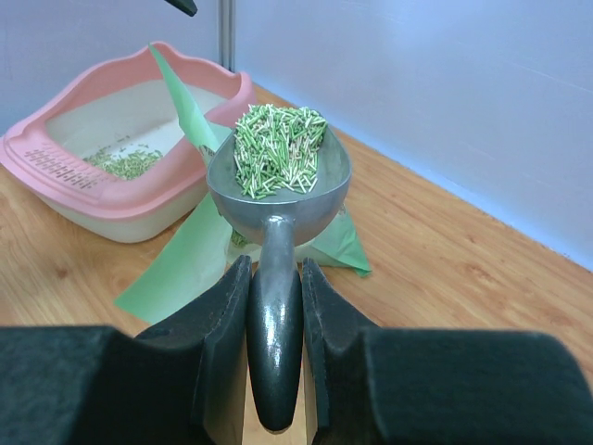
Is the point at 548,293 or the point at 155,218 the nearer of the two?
the point at 155,218

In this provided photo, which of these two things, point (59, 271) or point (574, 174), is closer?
point (59, 271)

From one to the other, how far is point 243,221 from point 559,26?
57.2 centimetres

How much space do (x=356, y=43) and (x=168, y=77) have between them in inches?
18.87

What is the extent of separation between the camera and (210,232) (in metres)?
0.32

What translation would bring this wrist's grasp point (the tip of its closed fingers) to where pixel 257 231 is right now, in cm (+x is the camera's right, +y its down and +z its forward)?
(-1.2, -1.4, 2.9)

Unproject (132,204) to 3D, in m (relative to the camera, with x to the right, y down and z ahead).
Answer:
(-0.196, -0.019, 0.435)

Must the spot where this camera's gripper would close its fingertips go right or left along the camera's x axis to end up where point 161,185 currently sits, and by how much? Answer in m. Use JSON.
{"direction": "left", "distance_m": 0.162}

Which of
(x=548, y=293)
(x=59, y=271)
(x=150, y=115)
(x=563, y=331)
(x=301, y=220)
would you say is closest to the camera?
(x=301, y=220)

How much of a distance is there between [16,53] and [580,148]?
0.95m

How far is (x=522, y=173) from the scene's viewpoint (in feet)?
2.01

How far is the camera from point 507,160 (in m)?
0.62

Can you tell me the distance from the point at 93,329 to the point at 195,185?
481 mm

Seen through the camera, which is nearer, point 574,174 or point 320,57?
point 574,174

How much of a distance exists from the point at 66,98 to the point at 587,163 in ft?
2.63

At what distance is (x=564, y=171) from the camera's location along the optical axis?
0.57 metres

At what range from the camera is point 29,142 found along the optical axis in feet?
1.61

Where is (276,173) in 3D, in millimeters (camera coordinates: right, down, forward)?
(-11, -30, 231)

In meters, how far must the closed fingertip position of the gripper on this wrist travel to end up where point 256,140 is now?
0.12

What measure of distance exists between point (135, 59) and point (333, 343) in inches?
27.47

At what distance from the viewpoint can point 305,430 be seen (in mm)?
364

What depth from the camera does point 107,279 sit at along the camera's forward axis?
461 millimetres

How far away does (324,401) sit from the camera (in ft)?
0.21

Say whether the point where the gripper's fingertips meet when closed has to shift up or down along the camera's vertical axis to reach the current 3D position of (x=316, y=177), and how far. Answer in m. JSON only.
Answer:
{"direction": "up", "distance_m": 0.047}

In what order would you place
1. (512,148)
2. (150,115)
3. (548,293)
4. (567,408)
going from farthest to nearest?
(150,115) → (512,148) → (548,293) → (567,408)

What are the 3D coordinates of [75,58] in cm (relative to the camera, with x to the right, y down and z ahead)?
(-43.5, -32.1, 71.0)

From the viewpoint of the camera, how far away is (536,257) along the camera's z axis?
59.3cm
